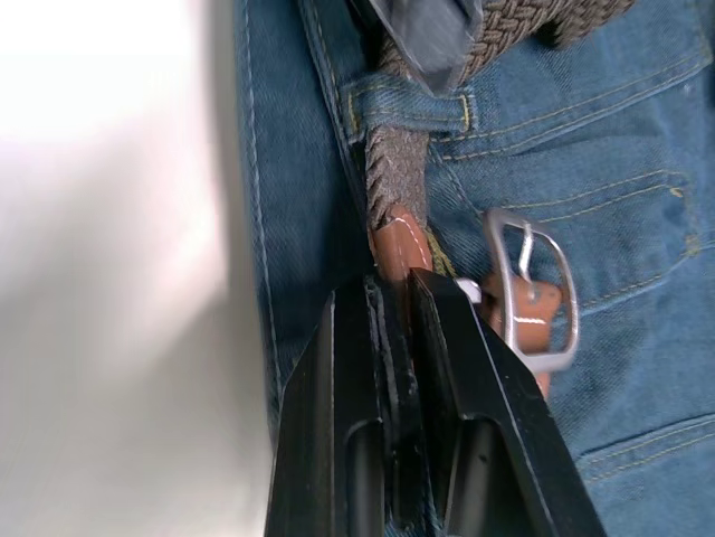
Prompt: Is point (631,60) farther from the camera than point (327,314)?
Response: Yes

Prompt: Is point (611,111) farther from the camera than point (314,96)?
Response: Yes

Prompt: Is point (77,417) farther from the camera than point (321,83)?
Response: No

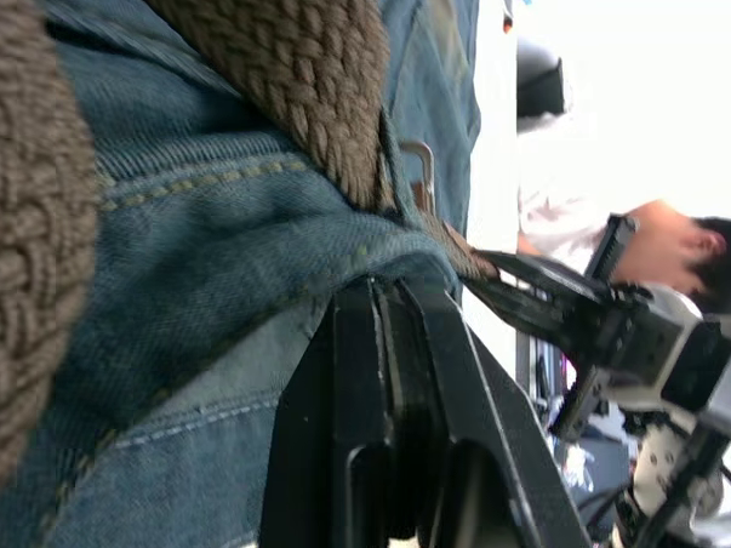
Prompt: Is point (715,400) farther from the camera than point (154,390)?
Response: Yes

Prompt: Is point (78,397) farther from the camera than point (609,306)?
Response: No

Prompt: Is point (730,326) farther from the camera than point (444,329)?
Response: Yes

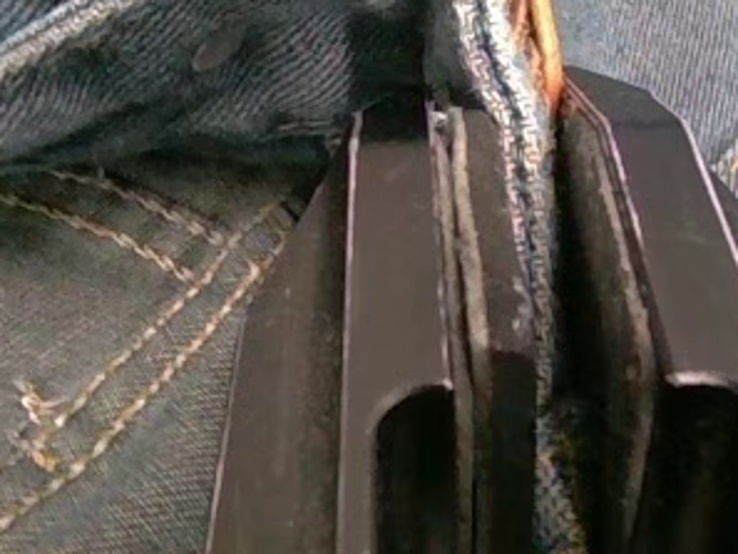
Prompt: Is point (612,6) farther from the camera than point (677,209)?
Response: Yes

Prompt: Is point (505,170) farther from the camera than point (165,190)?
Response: No

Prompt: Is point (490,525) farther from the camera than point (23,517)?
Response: No

